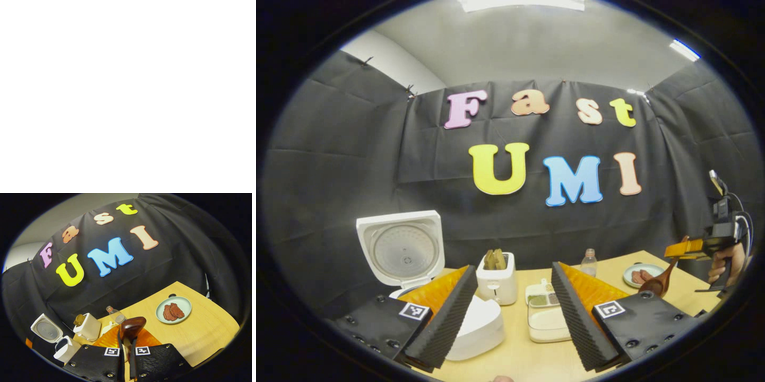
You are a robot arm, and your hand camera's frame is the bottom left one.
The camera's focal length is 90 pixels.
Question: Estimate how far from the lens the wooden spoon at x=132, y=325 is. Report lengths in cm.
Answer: about 8.1 cm

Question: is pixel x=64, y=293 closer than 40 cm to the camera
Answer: no

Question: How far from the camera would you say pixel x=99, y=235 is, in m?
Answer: about 0.627 m

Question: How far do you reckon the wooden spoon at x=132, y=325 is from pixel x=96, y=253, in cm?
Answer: about 74.7 cm

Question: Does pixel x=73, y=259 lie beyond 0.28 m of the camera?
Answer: yes

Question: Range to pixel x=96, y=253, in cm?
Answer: about 66.1 cm

